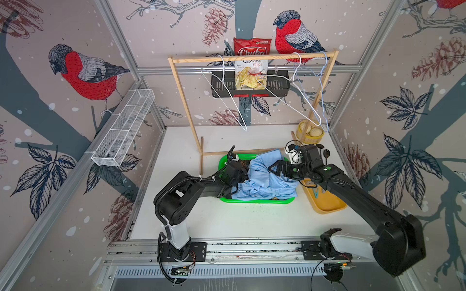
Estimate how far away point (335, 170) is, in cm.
58.6
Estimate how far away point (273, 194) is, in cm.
83.6
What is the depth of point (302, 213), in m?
0.86
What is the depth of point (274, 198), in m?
0.85
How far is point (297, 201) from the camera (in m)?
0.89
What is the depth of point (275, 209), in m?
0.87
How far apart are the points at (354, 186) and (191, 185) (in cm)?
49.1
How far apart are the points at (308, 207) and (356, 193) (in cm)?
42.3
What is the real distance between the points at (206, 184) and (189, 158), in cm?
52.6
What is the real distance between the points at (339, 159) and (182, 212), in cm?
96.3
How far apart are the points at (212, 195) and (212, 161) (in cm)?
42.0
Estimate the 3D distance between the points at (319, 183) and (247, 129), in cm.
32.6
